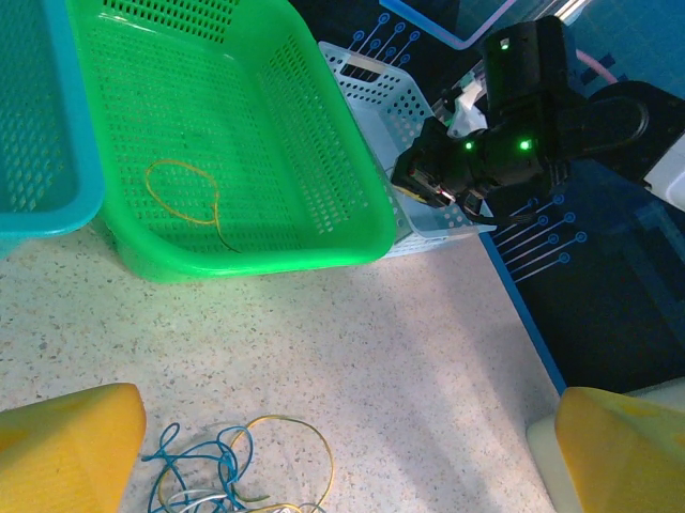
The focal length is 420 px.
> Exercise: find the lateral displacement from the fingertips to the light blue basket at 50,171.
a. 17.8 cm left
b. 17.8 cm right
a. 17.8 cm left
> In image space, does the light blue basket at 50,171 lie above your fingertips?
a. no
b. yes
b. yes
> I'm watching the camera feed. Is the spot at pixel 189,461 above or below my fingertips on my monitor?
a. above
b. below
b. below
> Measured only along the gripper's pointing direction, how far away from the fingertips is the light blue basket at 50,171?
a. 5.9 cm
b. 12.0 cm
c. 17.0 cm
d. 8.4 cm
c. 17.0 cm
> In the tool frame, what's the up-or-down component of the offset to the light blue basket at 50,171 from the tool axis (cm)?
0.6 cm up
